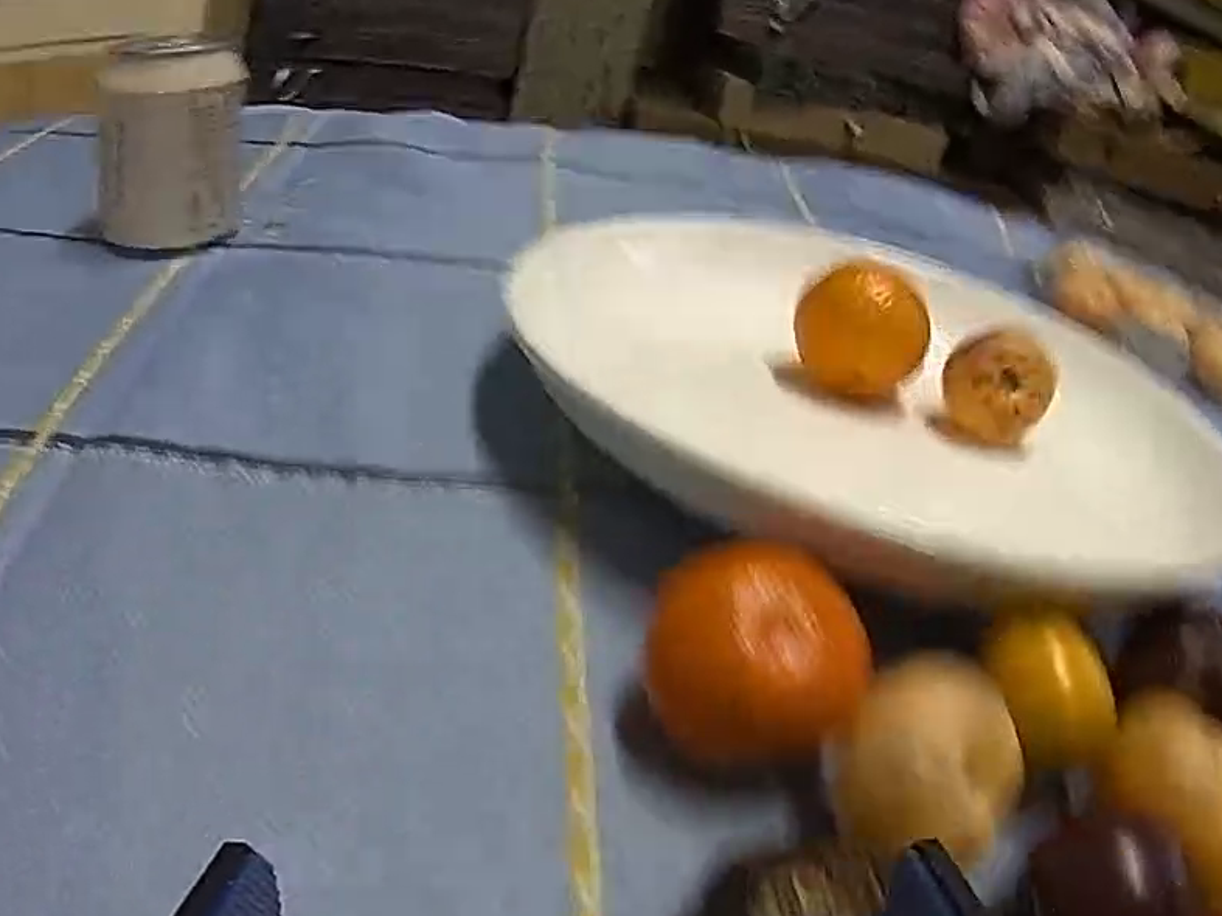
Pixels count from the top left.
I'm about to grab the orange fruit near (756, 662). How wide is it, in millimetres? 48
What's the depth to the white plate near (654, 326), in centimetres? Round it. 34
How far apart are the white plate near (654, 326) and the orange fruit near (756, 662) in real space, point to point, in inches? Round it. 8
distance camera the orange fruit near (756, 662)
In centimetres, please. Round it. 18
